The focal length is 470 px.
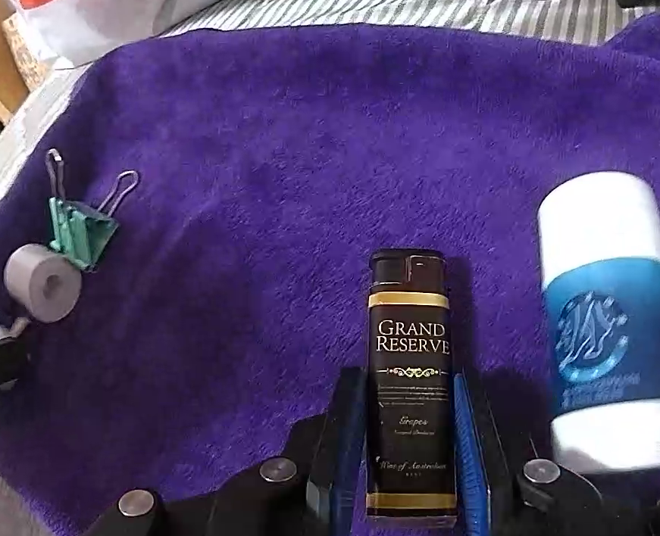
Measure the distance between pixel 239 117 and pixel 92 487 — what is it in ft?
0.56

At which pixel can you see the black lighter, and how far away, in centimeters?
[409, 347], 12.2 centimeters

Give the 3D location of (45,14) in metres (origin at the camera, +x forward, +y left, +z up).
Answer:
(0.263, 0.221, 0.182)

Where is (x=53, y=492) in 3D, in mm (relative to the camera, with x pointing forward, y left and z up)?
(147, 114, -87)

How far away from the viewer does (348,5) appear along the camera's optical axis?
0.817 ft

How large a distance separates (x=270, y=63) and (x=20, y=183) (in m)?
0.15

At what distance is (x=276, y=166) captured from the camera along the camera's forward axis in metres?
0.19

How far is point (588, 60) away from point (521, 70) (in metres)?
0.02

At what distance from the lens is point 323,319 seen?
0.15 meters

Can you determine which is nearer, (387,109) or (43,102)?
(387,109)

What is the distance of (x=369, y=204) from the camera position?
165 millimetres

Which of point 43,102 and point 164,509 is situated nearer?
point 164,509

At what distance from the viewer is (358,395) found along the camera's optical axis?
10.9 centimetres

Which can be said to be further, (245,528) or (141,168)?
(141,168)

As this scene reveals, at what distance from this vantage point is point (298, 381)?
0.469ft

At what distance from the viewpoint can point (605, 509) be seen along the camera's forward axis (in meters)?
0.06

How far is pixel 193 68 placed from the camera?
0.21 metres
